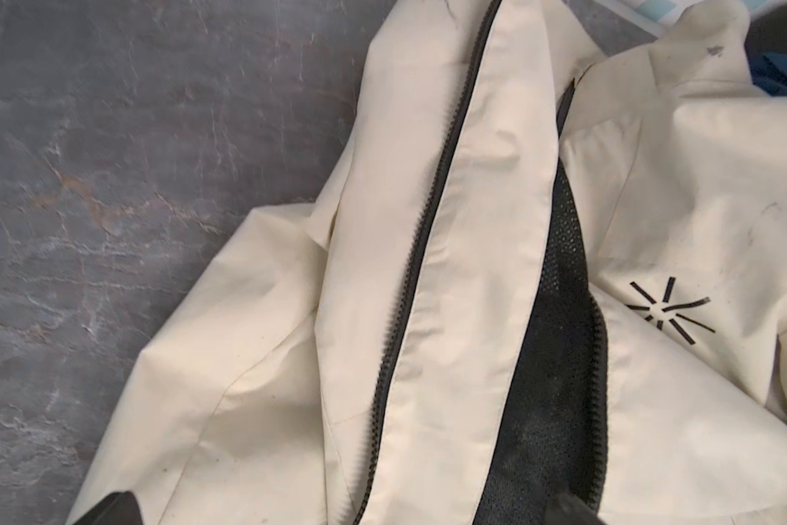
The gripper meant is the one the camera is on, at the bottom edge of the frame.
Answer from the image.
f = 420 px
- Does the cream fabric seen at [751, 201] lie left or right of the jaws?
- My answer: right.
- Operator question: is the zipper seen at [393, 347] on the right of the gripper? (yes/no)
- yes
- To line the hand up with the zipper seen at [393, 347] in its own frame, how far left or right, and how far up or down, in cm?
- Move 3.0cm to the right and 4.6cm down.
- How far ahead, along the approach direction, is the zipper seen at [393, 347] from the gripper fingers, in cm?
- Approximately 13.0cm.
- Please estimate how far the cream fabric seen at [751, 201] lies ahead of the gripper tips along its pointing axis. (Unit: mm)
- Looks like 167mm.
